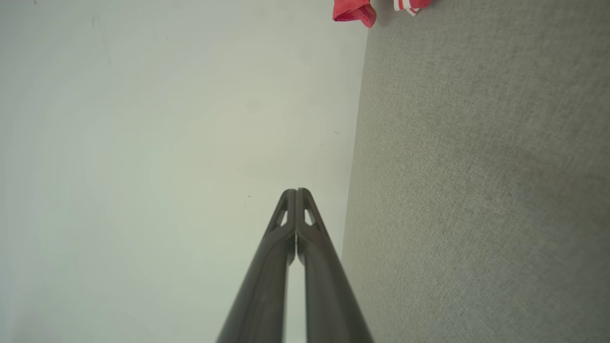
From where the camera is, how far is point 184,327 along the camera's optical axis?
2.795 ft

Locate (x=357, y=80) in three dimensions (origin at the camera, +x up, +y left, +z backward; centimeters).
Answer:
(20.5, -12.3, -53.9)

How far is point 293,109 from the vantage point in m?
0.57

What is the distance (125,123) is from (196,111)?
6.90 inches

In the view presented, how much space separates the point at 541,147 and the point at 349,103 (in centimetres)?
47.2

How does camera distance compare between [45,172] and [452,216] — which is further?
[45,172]

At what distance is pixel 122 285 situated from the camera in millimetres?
843

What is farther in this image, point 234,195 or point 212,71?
point 234,195

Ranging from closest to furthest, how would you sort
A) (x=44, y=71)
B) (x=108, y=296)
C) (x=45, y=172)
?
(x=44, y=71) < (x=45, y=172) < (x=108, y=296)

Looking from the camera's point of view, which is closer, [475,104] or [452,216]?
[475,104]

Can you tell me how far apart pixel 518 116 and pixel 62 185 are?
3.117 ft

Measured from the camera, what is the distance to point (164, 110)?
0.55 m

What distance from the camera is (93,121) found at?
0.55 m

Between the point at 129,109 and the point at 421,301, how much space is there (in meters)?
0.67

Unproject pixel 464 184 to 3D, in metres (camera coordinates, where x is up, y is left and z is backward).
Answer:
(-0.011, -0.118, -0.172)

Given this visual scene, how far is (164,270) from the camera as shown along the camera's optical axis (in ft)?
2.65

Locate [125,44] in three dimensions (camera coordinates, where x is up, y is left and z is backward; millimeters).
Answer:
(261, 372, -475)

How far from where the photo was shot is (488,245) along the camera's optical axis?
153 mm

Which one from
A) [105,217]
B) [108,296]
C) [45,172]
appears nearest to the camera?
[45,172]

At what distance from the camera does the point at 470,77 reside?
16.3 centimetres

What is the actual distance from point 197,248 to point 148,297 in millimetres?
343

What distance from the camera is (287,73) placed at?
52.7cm

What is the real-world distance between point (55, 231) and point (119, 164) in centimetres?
32.2
